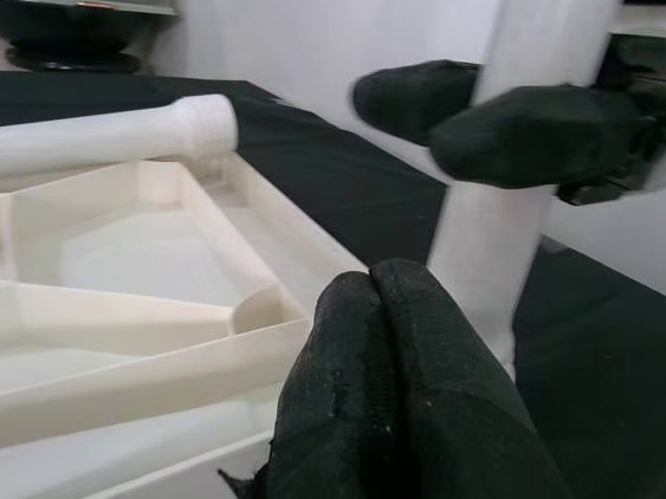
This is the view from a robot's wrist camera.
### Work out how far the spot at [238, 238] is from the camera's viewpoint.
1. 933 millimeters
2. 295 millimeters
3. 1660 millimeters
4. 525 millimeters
2. 295 millimeters

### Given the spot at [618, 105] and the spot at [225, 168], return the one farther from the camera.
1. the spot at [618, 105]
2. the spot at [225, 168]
2. the spot at [225, 168]

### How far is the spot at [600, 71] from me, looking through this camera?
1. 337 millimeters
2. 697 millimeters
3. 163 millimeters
3. 163 millimeters

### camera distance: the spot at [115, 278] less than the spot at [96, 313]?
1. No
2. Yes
1. No

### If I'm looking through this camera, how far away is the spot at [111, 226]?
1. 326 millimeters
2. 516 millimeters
1. 326 millimeters

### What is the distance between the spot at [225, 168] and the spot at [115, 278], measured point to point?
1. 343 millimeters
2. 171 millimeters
2. 171 millimeters

